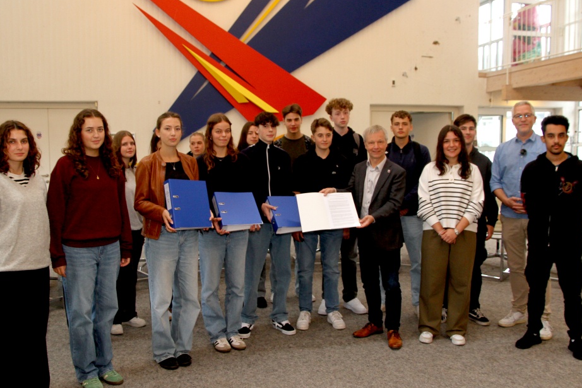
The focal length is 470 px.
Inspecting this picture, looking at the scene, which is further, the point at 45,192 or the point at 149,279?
the point at 149,279

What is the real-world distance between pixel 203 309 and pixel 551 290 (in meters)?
3.49

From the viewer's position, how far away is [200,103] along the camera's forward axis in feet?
22.6

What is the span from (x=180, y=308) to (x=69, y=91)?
4.88 meters

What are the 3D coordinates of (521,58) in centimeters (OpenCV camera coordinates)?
(401, -236, 841)

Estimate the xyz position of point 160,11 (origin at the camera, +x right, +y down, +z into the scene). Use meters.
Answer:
(-1.87, -2.62, 6.76)

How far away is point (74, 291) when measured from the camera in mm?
2418

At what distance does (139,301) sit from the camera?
4.28 m

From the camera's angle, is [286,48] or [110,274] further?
[286,48]

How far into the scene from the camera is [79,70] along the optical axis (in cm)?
658

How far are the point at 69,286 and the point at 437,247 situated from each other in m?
2.30

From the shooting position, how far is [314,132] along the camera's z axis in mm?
3514

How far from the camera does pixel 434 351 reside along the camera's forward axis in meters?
3.13

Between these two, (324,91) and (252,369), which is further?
(324,91)

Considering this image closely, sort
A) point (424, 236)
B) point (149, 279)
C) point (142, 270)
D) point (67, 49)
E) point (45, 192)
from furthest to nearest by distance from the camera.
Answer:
point (67, 49) > point (142, 270) > point (424, 236) > point (149, 279) > point (45, 192)

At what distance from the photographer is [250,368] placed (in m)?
2.88

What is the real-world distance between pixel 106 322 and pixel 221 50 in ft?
16.8

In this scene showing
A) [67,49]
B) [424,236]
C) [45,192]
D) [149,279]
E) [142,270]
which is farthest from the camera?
[67,49]

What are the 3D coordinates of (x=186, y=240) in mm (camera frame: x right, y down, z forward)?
(-626, 280, 2810)

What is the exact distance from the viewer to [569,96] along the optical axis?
8.33m

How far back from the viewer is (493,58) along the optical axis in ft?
28.3

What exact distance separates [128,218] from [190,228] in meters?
0.35

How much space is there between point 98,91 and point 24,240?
4.96 metres
